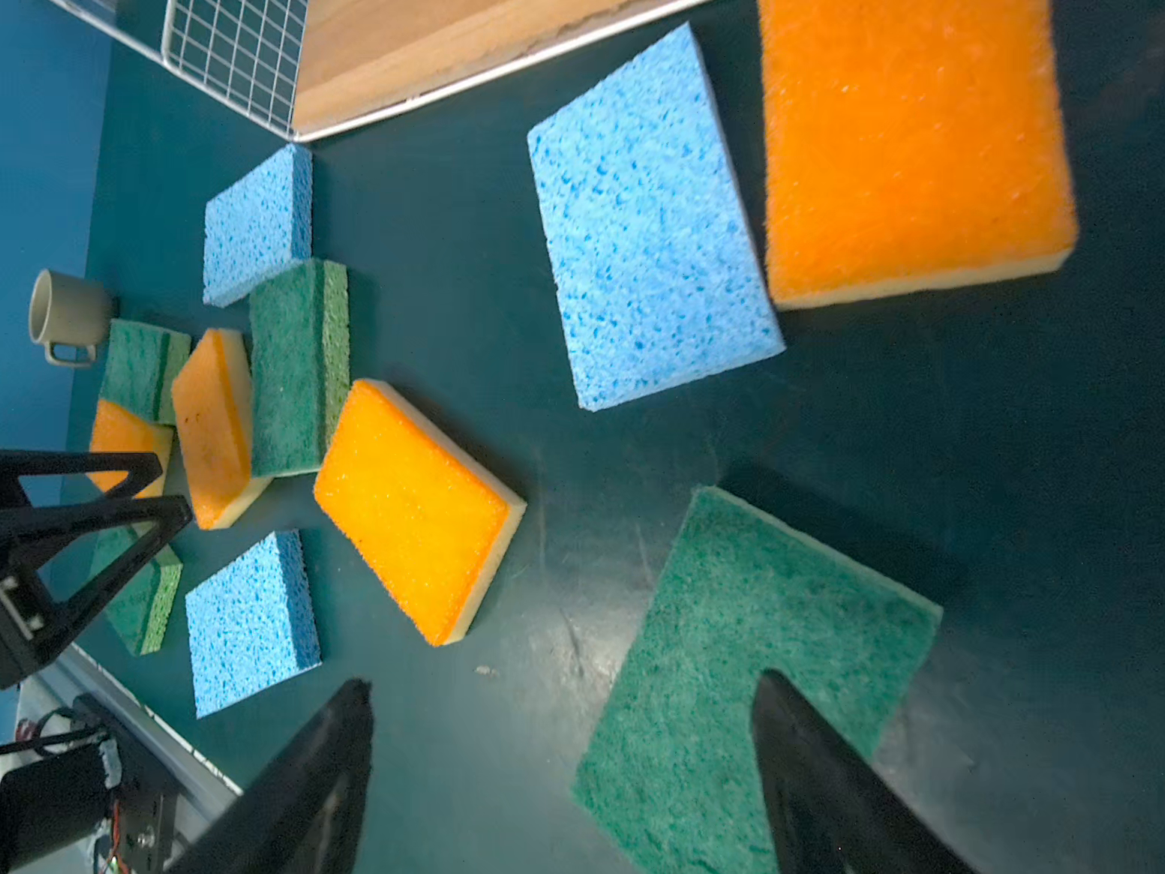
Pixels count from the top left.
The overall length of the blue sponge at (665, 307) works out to 124 mm.
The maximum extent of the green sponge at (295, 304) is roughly 114 mm.
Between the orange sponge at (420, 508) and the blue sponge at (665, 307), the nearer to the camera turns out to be the blue sponge.
